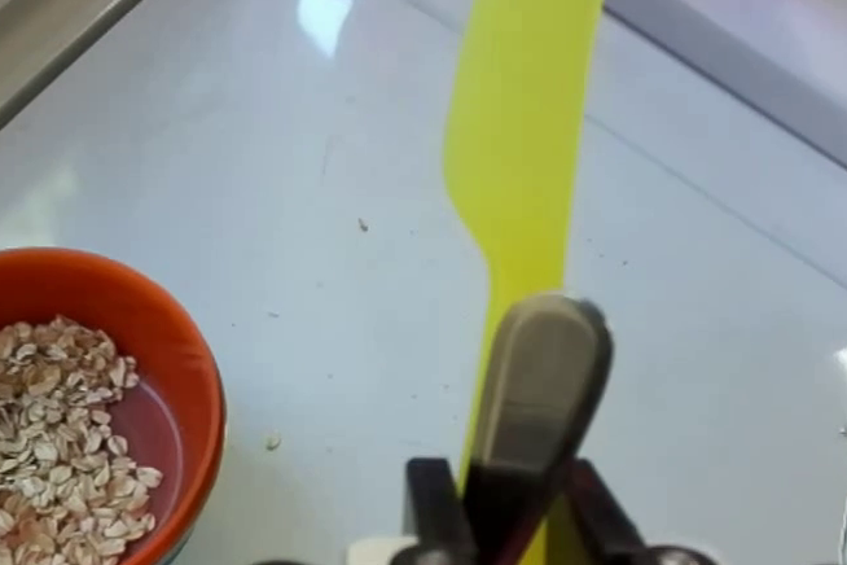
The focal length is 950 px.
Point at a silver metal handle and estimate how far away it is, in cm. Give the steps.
Pixel: (552, 369)
Edge pixels: (472, 432), (572, 455)
Size in pixels = √((572 - 472)² + (455 - 432)²) = 103 px
Real size ≈ 1.6 cm
Distance from the camera = focal length · real size / size in pixels = 950 · 1.6 / 103 = 14.8 cm
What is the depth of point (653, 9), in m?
0.63
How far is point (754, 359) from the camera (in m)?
0.50
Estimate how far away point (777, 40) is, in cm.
64.4
